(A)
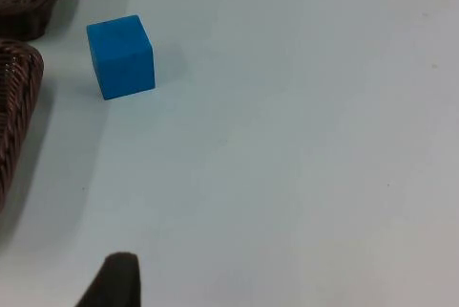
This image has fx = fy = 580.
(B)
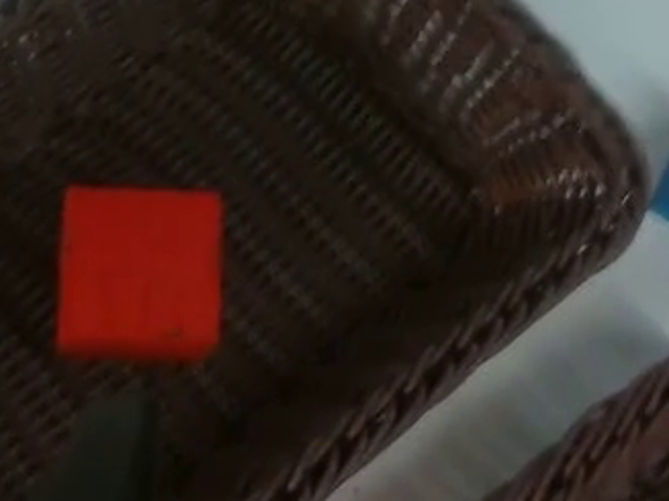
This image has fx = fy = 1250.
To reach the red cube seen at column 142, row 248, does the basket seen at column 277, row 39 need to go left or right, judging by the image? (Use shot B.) Left
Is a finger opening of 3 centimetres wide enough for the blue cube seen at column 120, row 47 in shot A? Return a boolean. False
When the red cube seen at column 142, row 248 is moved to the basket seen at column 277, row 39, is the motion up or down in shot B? Up
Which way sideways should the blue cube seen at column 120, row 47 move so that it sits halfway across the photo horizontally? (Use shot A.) Right
